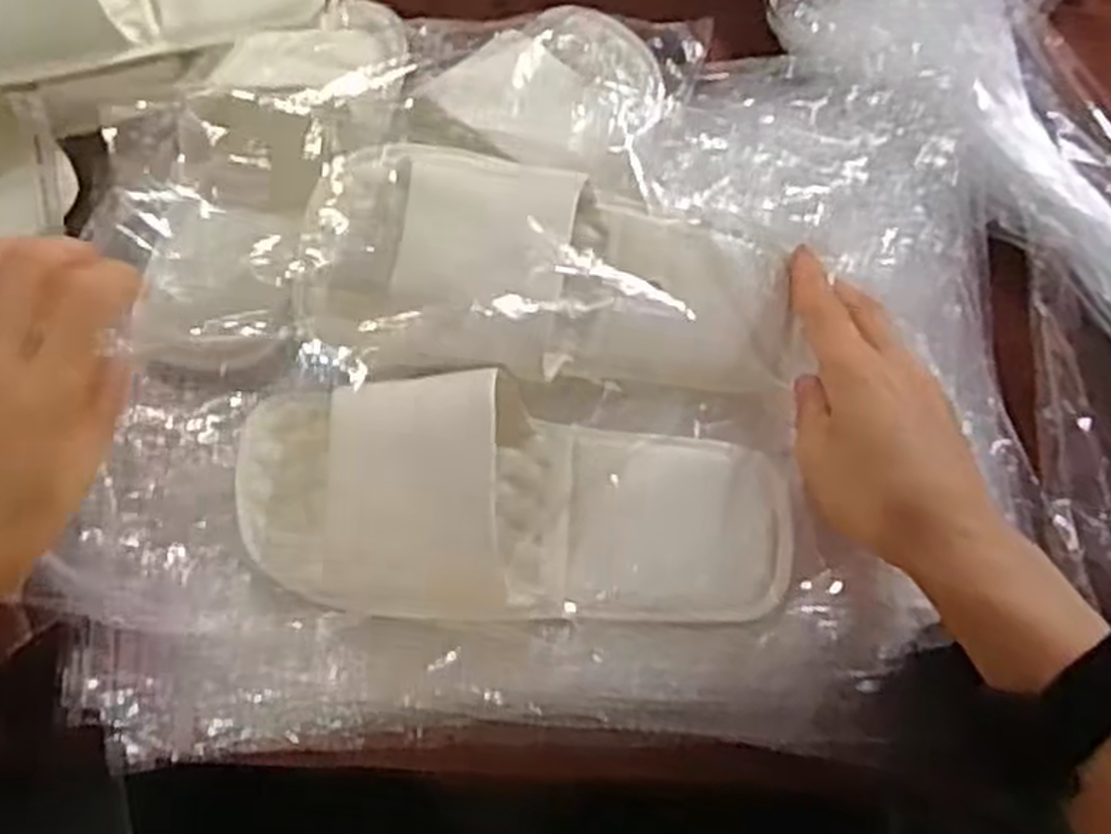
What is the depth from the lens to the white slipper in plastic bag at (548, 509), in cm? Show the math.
Edges: (233, 491), (790, 491)
Physical size across the line of sight ≈ 22.9 cm
Apparent size = 790 - 233 = 557 px
Focal length ≈ 1030 px
Depth = focal length × physical size / apparent size = 1030 × 22.9 / 557 = 42.3 cm
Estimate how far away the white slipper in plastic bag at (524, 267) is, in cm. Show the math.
Edges: (302, 251), (786, 283)
Physical size across the line of sight ≈ 21.5 cm
Apparent size = √((786 - 302)² + (283 - 251)²) = 485 px
Depth = focal length × physical size / apparent size = 1030 × 21.5 / 485 = 45.7 cm
